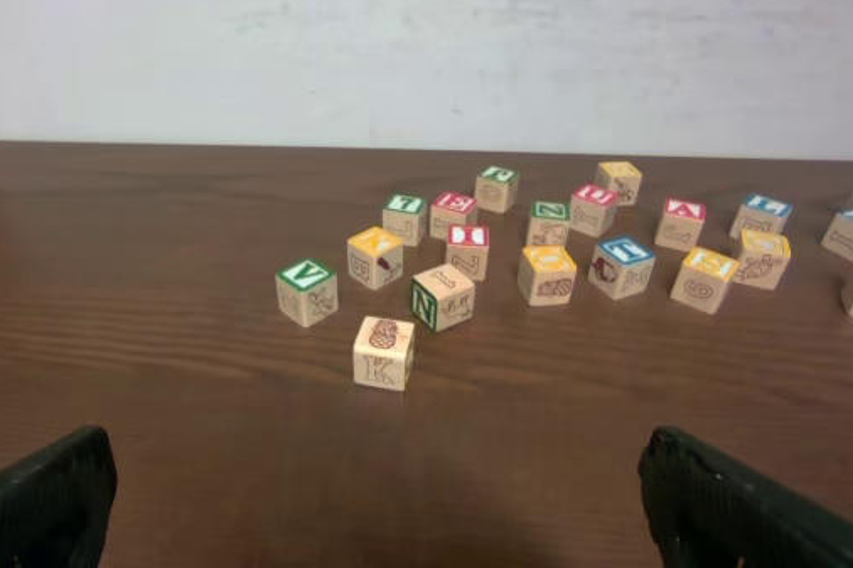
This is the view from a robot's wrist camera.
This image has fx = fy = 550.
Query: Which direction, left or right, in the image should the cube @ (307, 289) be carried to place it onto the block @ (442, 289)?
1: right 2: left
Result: 1
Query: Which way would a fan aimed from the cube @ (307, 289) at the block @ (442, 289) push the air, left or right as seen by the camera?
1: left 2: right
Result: 2
